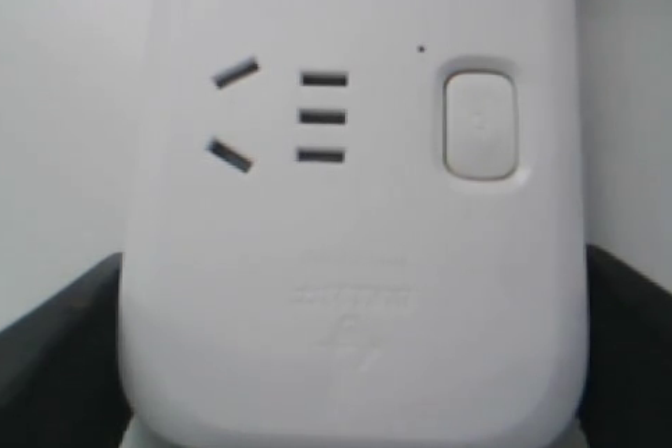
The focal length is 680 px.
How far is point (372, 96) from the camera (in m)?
0.104
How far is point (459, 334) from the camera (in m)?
0.096
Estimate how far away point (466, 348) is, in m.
0.095
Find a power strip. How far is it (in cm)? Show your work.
Position in the image: (351, 244)
Endpoints: (159, 154), (580, 154)
Span in pixels = 580 - 159 = 421 px
Physical span ≈ 6.4 cm
Depth = focal length × physical span / span in pixels = 680 × 6.4 / 421 = 10.3 cm
